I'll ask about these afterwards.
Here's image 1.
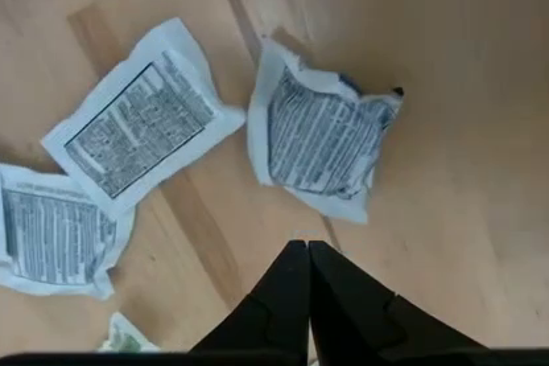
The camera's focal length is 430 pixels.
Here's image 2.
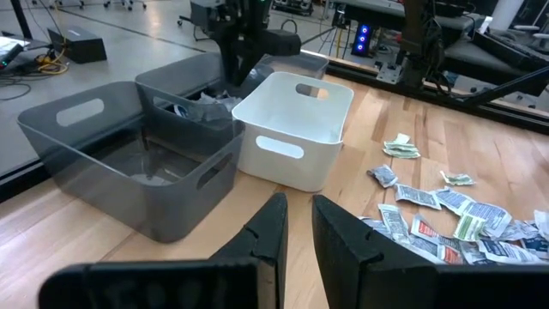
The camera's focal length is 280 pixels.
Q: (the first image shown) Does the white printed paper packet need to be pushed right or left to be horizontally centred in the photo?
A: right
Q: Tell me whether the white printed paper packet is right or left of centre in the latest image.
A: right
